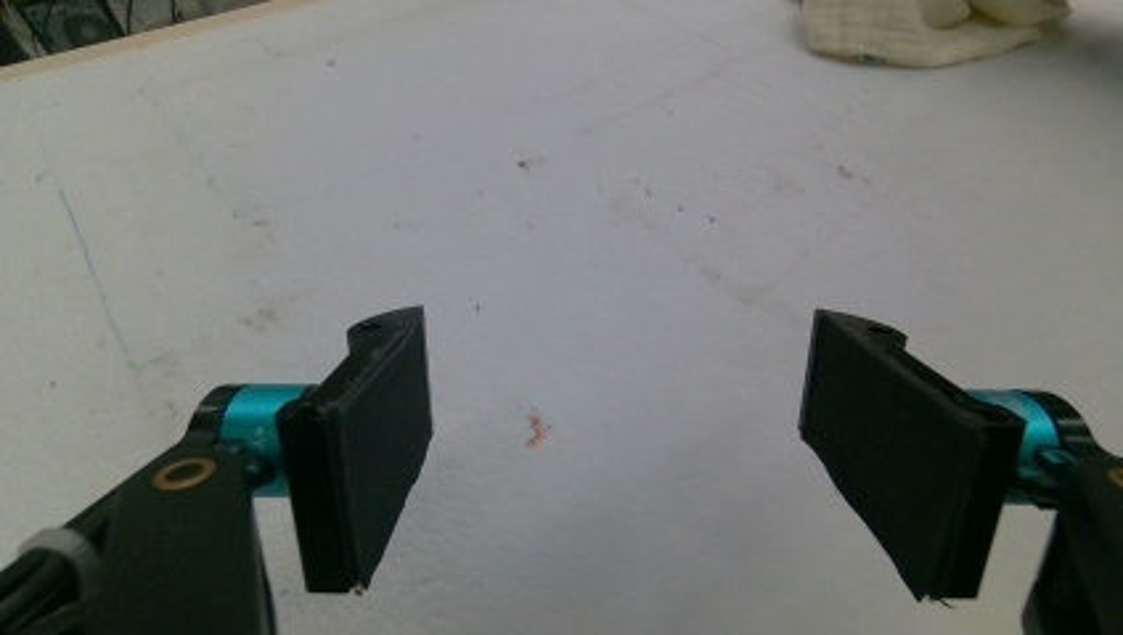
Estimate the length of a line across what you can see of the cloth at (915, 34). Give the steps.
Real span: about 15.1 cm
Opposite edges: (803, 34), (1039, 34)
Span in pixels = 1039 - 803 = 236 px
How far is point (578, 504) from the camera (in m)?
0.156
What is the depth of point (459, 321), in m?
0.201
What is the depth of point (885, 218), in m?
0.243
